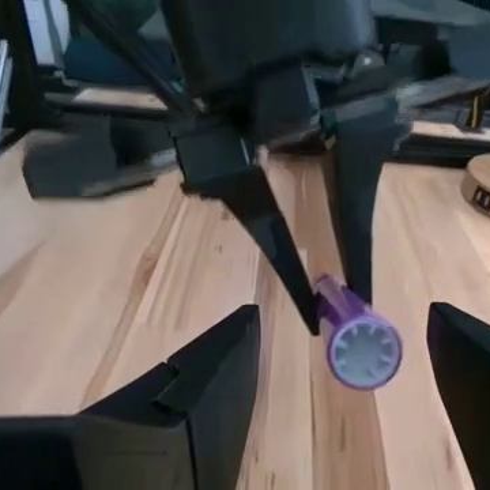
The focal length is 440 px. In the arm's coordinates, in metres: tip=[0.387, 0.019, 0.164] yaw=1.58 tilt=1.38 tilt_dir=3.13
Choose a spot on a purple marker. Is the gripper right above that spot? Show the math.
Purple marker: pixel (364, 345)
Where the gripper would land: (351, 319)
Error right in the image ≈ 0.003 m
Error up in the image ≈ -0.006 m
Image right, in the arm's axes = (cos(yaw), sin(yaw)) = (cos(1.58), sin(1.58)) = (-0.009, 1.000)
Image up, in the arm's axes = (-sin(yaw), cos(yaw)) = (-1.000, -0.009)
Move = error right × image right + error up × image up = 0.003 × (-0.009, 1.000) + (-0.006) × (-1.000, -0.009) = (0.006, 0.003) m
Goal = tip + move = (0.387, 0.019) + (0.006, 0.003) = (0.393, 0.022) m
Distance to move = √(0.006² + 0.003²) = 0.007 m
Lined up (within 0.02 m)? 0.007 < 0.02, so yes
